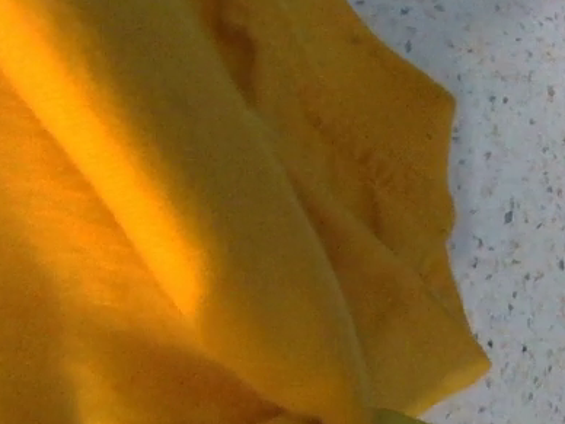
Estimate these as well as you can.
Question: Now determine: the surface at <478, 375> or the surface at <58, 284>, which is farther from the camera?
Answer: The surface at <478, 375>

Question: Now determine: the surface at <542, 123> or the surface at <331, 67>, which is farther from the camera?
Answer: The surface at <542, 123>

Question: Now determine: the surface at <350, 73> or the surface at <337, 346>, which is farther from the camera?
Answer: The surface at <350, 73>

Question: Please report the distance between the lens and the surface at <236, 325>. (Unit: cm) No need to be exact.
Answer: 9 cm

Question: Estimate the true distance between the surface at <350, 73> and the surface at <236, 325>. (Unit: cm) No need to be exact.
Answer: 7 cm

